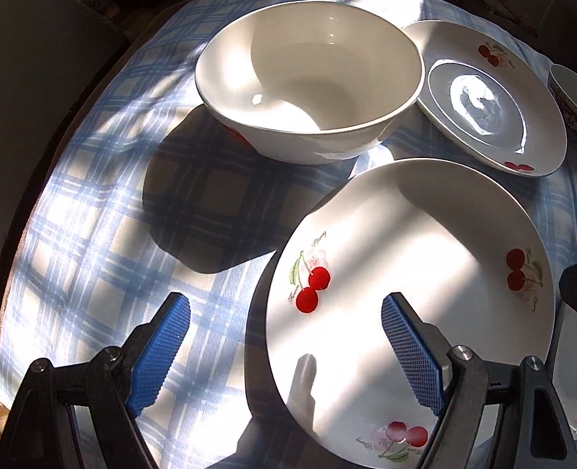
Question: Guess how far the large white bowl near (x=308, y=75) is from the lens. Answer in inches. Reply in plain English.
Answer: The distance from the camera to the large white bowl near (x=308, y=75) is 7.7 in.

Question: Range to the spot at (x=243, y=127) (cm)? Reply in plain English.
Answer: From the viewpoint of this photo, the spot at (x=243, y=127) is 12.4 cm away.

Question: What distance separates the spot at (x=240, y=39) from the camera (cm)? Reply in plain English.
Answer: The estimated depth of the spot at (x=240, y=39) from the camera is 16.1 cm.

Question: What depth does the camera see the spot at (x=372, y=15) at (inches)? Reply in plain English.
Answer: Measured from the camera, the spot at (x=372, y=15) is 5.7 in away.

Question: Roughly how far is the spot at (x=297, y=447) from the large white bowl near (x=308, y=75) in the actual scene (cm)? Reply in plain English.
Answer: The large white bowl near (x=308, y=75) lies at a distance from the spot at (x=297, y=447) of about 26.3 cm.

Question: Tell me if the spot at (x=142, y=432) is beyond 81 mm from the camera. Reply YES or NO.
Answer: YES

